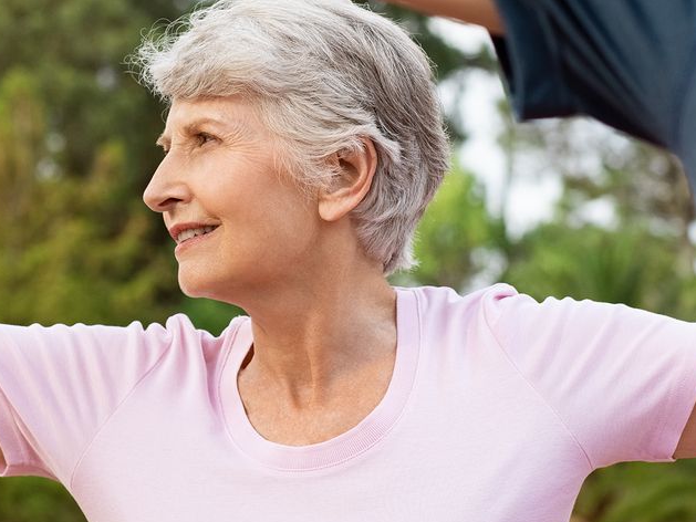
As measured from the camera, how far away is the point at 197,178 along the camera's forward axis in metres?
2.68

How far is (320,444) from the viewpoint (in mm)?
2527

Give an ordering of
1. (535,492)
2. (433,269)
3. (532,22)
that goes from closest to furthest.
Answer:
(532,22) → (535,492) → (433,269)

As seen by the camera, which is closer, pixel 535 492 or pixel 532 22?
pixel 532 22

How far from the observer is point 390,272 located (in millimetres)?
2931

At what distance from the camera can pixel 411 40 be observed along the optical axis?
285cm

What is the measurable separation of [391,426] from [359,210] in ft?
1.33

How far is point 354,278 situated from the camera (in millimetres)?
2800

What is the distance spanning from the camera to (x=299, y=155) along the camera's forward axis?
2.73m

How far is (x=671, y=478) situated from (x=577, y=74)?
47.4 ft

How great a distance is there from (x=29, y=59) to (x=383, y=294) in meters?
21.4

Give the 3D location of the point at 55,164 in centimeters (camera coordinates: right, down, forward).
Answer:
(-345, -114, 2247)

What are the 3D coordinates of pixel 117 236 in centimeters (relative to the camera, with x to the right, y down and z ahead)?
(-267, -29, 2210)

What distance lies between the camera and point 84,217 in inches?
845

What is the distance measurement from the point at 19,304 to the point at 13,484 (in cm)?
184

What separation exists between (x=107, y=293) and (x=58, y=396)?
17570 mm

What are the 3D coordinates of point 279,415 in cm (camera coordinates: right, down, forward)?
(-9, 21, 261)

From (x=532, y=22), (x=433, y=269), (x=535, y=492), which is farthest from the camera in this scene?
(x=433, y=269)

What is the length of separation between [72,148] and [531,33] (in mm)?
22392

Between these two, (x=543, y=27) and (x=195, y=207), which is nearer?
(x=543, y=27)

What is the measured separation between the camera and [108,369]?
2555mm

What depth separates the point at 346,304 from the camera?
2.74 m

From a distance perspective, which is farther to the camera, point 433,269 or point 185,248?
point 433,269
